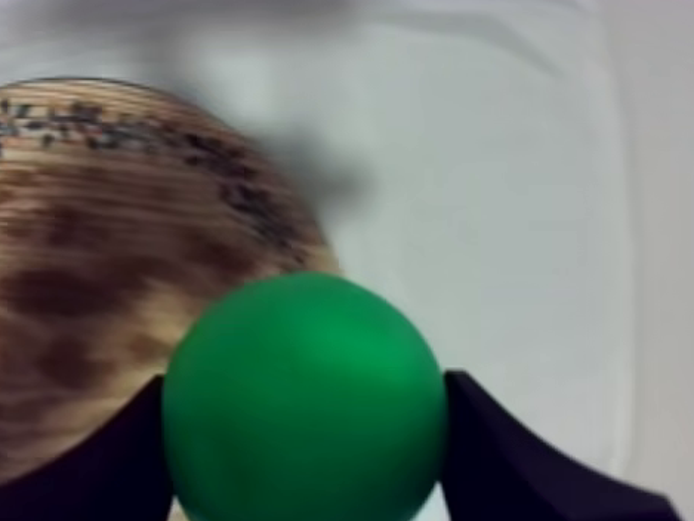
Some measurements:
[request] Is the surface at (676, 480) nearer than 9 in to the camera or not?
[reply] nope
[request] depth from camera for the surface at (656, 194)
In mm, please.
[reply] approximately 376 mm
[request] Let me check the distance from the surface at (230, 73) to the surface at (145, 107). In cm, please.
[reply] approximately 4.7 cm
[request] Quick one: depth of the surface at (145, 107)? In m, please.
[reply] approximately 0.255 m
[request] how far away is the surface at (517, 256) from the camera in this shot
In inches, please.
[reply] approximately 14.0 in
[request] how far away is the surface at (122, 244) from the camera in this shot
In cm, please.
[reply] approximately 26.6 cm
